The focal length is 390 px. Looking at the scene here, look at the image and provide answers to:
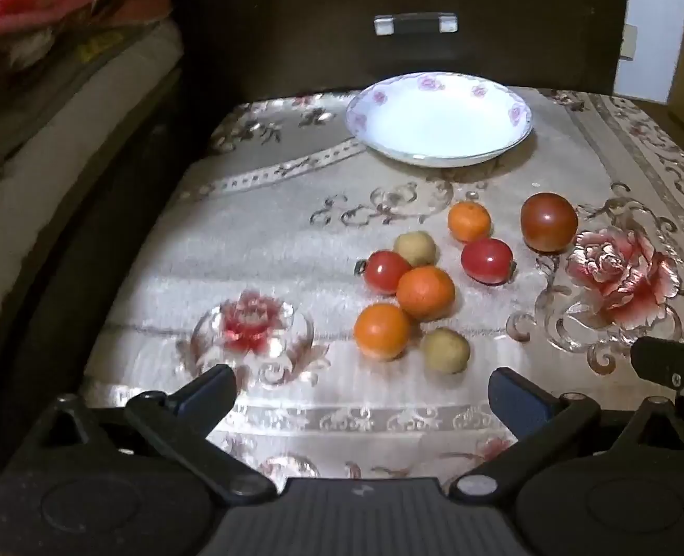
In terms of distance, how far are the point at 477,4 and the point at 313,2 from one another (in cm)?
18.6

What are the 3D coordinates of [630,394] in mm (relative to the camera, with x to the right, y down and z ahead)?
(154, 63, 160)

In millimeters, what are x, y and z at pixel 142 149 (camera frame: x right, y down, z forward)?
(-206, -131, 348)

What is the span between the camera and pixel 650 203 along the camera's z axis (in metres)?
0.246

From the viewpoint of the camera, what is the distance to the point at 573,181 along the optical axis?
0.285 meters

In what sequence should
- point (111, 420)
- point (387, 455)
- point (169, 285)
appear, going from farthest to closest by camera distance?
point (169, 285), point (387, 455), point (111, 420)

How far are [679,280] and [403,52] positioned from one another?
372 mm

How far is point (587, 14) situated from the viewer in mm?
315

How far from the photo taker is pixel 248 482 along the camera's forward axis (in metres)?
0.061

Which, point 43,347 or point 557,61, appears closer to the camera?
point 43,347

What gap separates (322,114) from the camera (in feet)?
1.462

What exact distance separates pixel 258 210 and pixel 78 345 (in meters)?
0.192

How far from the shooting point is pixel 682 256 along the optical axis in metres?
0.204

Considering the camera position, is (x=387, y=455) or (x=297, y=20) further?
(x=297, y=20)

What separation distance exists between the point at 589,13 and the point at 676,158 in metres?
0.204

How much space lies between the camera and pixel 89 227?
0.273 metres

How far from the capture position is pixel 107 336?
0.858 ft

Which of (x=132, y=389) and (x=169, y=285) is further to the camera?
(x=169, y=285)

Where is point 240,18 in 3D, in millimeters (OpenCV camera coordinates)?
(-124, -307, 376)

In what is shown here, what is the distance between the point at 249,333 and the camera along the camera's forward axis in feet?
0.800

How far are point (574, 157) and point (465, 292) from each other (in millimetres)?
199

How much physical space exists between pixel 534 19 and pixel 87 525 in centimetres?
52.2

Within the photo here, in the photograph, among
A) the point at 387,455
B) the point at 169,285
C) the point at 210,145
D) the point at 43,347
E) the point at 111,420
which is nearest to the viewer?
the point at 111,420
